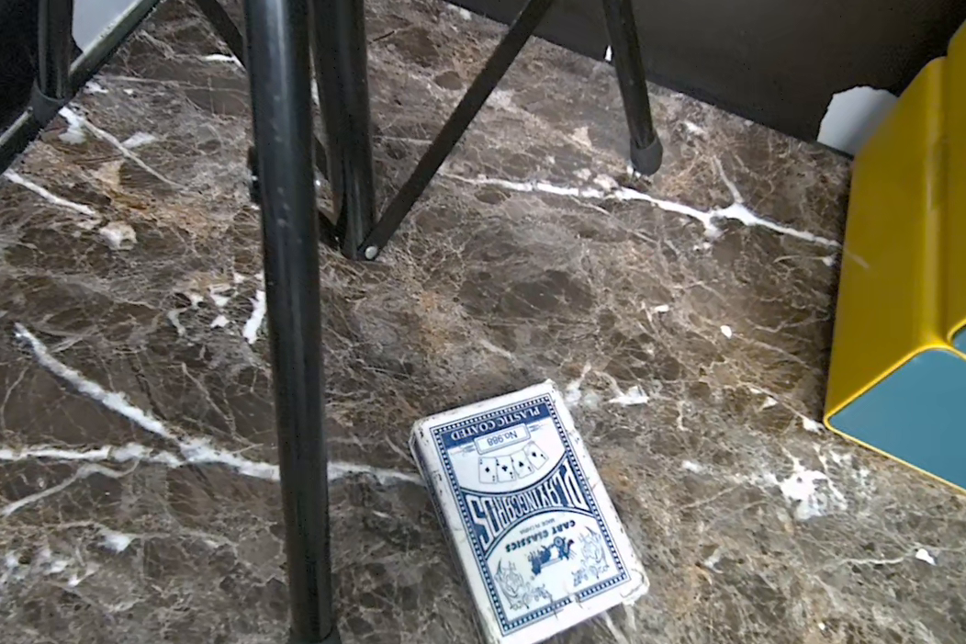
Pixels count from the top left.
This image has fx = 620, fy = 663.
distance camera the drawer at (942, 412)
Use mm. 274 mm
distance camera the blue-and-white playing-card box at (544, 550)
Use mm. 237 mm
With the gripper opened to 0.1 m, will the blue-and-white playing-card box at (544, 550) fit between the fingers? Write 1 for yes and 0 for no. 1
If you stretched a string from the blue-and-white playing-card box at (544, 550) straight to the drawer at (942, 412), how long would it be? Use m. 0.189 m
